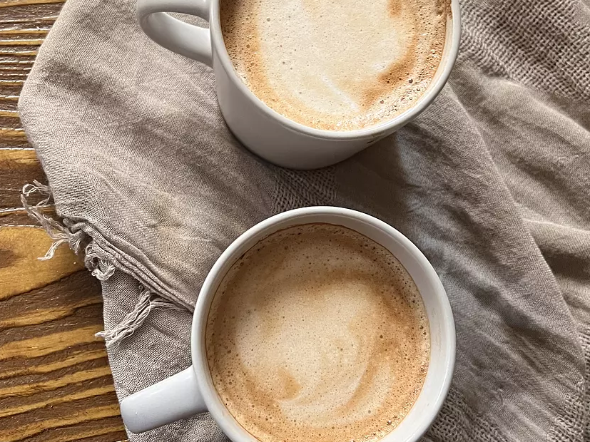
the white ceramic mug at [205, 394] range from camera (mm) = 370
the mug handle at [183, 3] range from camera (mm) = 380
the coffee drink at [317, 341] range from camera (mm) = 388
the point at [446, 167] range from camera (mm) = 424
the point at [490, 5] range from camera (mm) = 437
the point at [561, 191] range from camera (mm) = 437
